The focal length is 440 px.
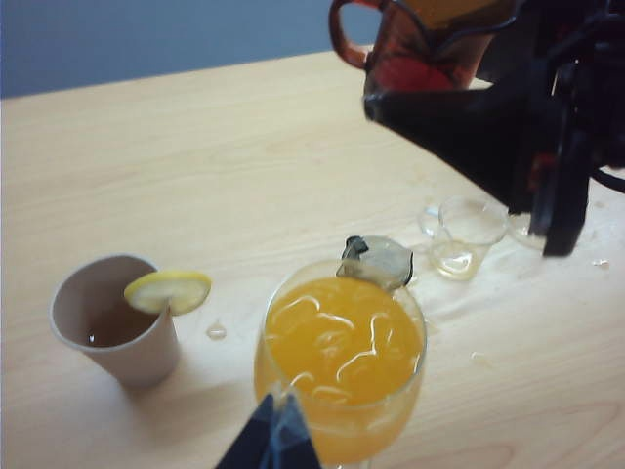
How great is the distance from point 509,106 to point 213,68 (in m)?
0.557

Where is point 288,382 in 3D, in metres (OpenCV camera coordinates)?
(-0.012, 0.057, 0.171)

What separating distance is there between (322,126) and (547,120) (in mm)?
426

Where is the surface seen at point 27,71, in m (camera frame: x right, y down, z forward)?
(-0.388, -0.217, 0.588)

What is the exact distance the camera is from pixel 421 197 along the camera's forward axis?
19.69 inches

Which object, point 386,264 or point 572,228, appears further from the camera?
point 386,264

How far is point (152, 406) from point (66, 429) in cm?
6.2

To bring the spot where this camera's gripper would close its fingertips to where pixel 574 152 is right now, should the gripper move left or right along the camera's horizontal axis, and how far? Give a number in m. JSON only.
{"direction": "right", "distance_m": 0.102}

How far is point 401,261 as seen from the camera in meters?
0.371

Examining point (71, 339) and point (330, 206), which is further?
point (330, 206)

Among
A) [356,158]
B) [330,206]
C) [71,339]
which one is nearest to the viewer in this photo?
[71,339]

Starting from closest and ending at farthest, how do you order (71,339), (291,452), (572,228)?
1. (291,452)
2. (572,228)
3. (71,339)

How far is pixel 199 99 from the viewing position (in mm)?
598

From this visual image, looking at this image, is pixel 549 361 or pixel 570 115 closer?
pixel 570 115

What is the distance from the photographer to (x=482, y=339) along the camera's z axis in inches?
15.44

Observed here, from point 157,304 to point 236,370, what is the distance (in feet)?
0.335

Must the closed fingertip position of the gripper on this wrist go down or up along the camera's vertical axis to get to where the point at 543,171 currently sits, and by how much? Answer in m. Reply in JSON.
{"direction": "up", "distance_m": 0.062}

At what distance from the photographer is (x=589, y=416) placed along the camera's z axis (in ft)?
1.160

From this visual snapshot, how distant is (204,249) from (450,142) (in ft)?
0.994

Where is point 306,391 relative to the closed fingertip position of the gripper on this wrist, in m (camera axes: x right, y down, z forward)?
(0.004, 0.021, 0.074)

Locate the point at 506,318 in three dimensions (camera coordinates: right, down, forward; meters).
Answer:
(0.170, 0.075, 0.407)

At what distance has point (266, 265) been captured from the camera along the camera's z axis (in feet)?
1.419

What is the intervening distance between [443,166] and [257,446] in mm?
497

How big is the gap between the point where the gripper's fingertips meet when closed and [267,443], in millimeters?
12

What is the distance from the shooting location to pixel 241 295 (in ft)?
1.344

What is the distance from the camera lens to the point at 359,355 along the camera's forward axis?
0.180 metres

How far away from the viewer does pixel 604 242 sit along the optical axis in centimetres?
46.9
